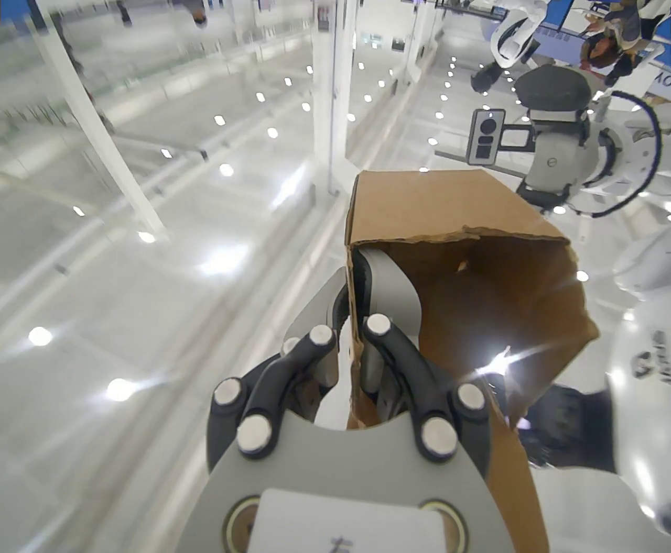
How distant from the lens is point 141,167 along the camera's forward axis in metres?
4.373

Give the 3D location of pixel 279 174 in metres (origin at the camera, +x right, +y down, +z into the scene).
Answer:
(-1.256, -1.911, 5.187)

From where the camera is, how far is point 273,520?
0.151 feet

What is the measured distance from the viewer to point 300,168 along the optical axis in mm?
5278

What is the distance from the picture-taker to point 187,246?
13.788 ft

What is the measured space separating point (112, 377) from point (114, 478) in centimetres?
127.1

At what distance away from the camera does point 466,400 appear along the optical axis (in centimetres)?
6.3

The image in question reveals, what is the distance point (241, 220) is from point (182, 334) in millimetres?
2145

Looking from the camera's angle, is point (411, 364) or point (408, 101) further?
point (408, 101)

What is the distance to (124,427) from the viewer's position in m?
3.105

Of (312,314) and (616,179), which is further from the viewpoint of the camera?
(616,179)

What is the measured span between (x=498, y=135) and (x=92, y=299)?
5.078 m

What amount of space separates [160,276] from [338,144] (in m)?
3.972

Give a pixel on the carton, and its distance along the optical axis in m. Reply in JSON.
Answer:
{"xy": [456, 208], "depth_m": 0.116}

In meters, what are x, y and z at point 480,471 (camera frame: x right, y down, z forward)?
(0.031, 0.046, 0.054)

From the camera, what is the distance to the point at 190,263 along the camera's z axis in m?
4.096

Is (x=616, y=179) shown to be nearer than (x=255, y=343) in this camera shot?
Yes

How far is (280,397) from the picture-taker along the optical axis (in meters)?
0.068
